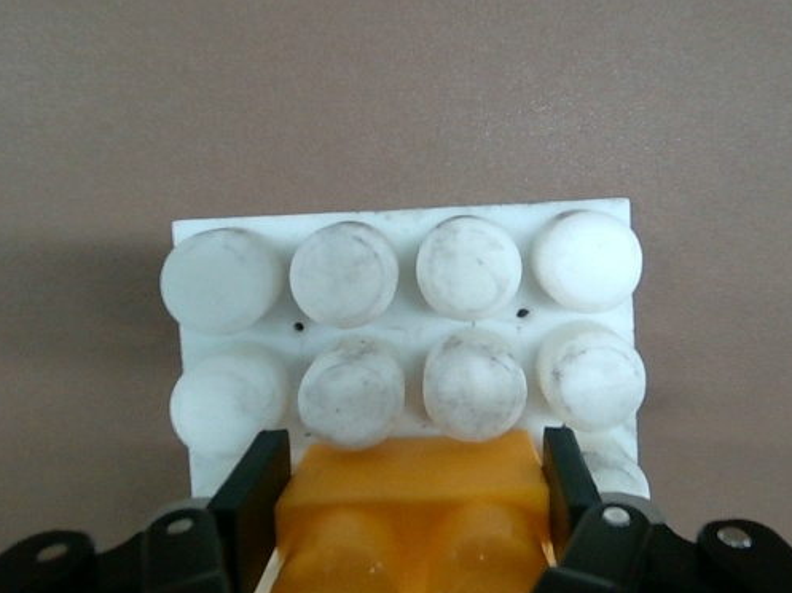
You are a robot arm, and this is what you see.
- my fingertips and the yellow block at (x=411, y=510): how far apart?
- 2.5 cm
